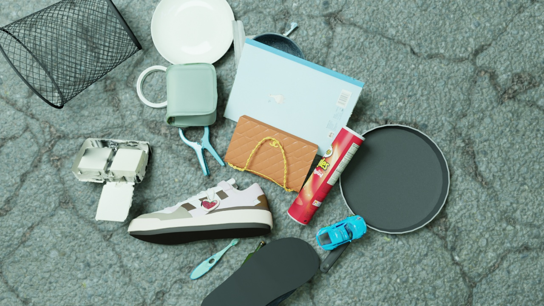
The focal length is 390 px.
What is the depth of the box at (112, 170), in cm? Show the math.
Opposite edges: (111, 139), (111, 221)
Physical span parallel to the image plane ≈ 16.8 cm
Span in the image = 221 - 139 = 82 px
Depth = focal length × physical span / span in the image = 390 × 16.8 / 82 = 79.9 cm
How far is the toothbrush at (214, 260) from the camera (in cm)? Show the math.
Opposite edges: (190, 278), (239, 240)
Physical span parallel to the image plane ≈ 13.3 cm
Span in the image = √((239 - 190)² + (278 - 240)²) = 62 px
Depth = focal length × physical span / span in the image = 390 × 13.3 / 62 = 83.7 cm
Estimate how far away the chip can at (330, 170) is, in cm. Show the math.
Opposite edges: (353, 131), (294, 220)
Physical span parallel to the image plane ≈ 21.9 cm
Span in the image = √((353 - 294)² + (220 - 131)²) = 107 px
Depth = focal length × physical span / span in the image = 390 × 21.9 / 107 = 79.8 cm
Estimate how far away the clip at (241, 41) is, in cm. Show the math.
Opposite edges: (233, 20), (237, 68)
Physical span parallel to the image plane ≈ 10.4 cm
Span in the image = √((237 - 233)² + (68 - 20)²) = 48 px
Depth = focal length × physical span / span in the image = 390 × 10.4 / 48 = 84.5 cm
